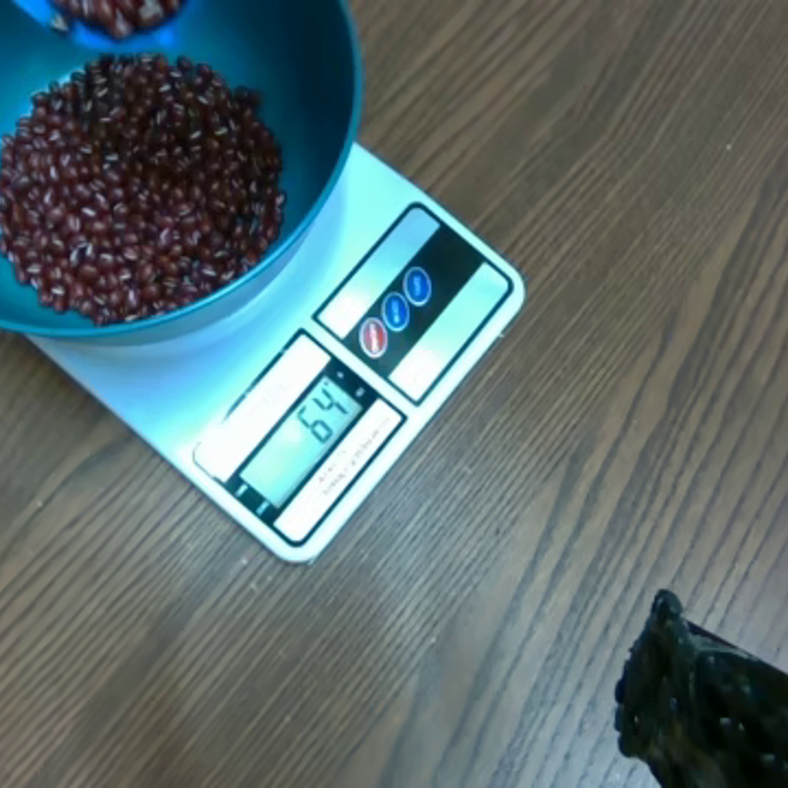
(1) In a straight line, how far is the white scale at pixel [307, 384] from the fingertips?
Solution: It's 191 mm.
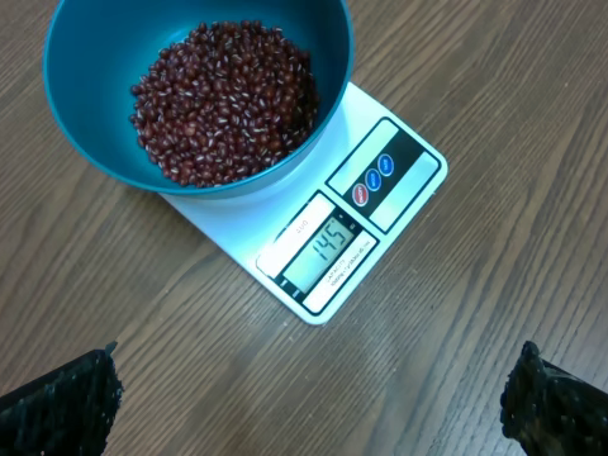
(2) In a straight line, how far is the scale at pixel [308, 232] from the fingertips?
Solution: It's 188 mm.
